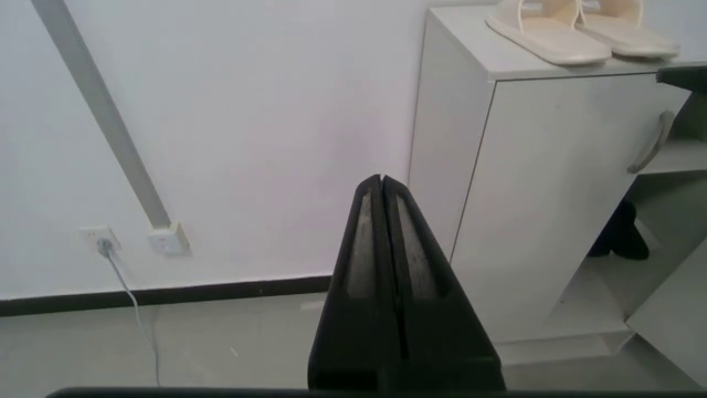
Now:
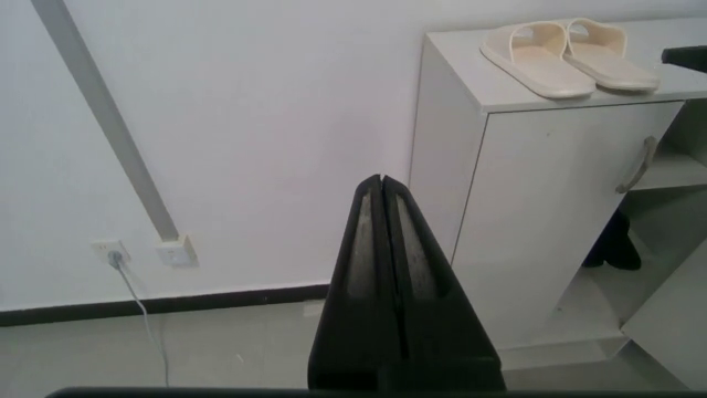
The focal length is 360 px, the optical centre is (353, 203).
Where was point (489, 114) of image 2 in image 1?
[497, 82]
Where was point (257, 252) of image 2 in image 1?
[253, 241]
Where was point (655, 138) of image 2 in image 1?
[672, 113]
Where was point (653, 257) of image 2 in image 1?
[661, 246]
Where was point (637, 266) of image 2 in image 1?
[645, 256]
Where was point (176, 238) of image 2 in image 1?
[168, 225]
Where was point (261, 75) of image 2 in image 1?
[256, 52]
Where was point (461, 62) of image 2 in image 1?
[466, 33]
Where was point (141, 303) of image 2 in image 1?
[132, 294]
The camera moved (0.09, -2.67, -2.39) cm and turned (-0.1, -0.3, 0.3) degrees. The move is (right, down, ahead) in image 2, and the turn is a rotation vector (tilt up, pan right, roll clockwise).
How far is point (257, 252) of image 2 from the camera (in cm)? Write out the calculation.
Match in image 1: (253, 241)
Lens distortion: small
Without the rotation = (253, 241) rotated by (0.1, 0.3, -0.3) degrees = (255, 241)
Shift in y = 241 − 252 = -11 px
Pixels from centre = 241 − 203 = 38 px
Depth = (focal length × move down − pixels from centre × move ahead) ÷ shift = (360 × (-2.67) − 38 × (-2.39)) ÷ (-11) = (-961.2 − (-90.82)) ÷ (-11) = -870.38 ÷ (-11) = 79.1 cm
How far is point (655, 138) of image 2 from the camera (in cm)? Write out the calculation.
Match in image 1: (672, 113)
Lens distortion: small
Without the rotation = (672, 113) rotated by (0.1, 0.3, -0.3) degrees = (675, 110)
Shift in y = 110 − 138 = -28 px
Pixels from centre = 110 − 203 = -93 px
Depth = (focal length × move down − pixels from centre × move ahead) ÷ shift = (360 × (-2.67) − (-93) × (-2.39)) ÷ (-28) = (-961.2 − 222.27) ÷ (-28) = -1183.47 ÷ (-28) = 42.3 cm
